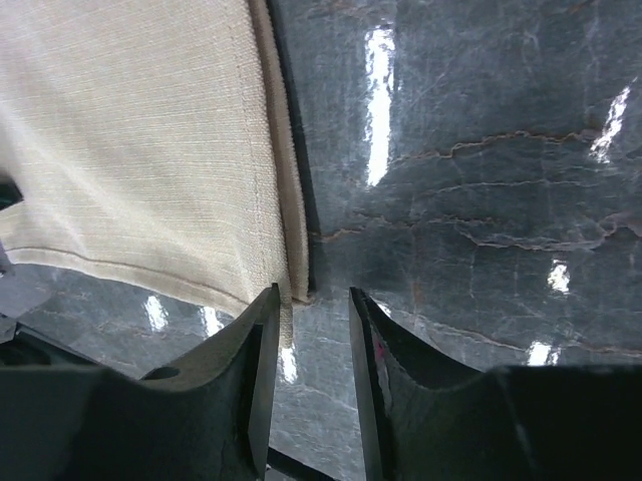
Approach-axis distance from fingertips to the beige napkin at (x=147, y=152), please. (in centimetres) Around 5.9 cm to go.
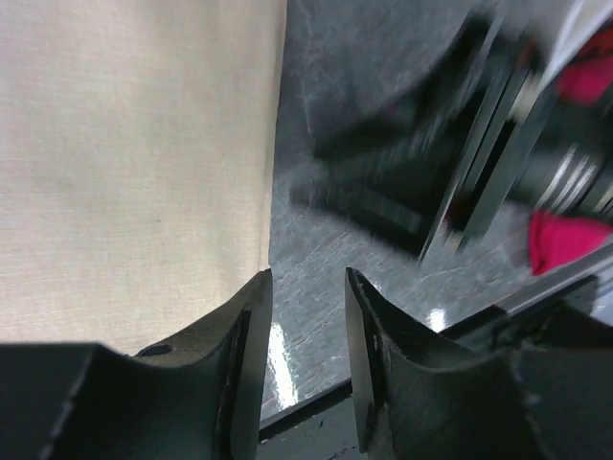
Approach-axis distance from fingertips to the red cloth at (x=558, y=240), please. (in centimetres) Around 16.0 cm to go.
